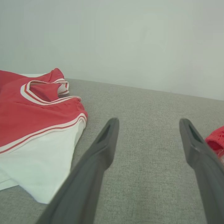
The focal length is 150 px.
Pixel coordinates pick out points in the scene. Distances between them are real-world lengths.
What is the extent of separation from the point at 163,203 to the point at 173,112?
195 millimetres

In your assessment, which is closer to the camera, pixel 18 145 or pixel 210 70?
pixel 18 145

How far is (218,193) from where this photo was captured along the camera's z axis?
5.2 cm

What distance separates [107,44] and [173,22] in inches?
9.47

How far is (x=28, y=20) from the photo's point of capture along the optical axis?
1.902ft

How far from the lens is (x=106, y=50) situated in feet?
1.88

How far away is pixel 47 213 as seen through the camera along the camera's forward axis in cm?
5.6

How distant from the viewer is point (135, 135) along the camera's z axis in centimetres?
24.5

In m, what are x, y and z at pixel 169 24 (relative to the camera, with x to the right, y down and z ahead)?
(0.194, -0.302, 0.488)

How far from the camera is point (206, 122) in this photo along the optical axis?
27.5 centimetres

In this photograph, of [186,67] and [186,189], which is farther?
[186,67]

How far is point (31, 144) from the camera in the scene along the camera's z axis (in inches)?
9.03

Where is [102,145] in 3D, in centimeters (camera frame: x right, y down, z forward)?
(-0.5, 1.8, 8.2)

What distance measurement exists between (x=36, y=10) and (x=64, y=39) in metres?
0.12

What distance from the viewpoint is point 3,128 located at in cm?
25.3

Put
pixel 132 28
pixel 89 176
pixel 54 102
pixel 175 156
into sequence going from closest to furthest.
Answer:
pixel 89 176 → pixel 175 156 → pixel 54 102 → pixel 132 28

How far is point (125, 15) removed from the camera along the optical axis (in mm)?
506

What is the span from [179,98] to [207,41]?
0.29 m

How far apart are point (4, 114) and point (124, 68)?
42.8 centimetres

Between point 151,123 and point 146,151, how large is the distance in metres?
0.07

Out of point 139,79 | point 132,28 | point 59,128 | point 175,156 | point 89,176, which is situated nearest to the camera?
point 89,176

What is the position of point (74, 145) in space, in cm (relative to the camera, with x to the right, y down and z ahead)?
(-4.9, 4.4, 21.1)

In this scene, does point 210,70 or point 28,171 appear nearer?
point 28,171
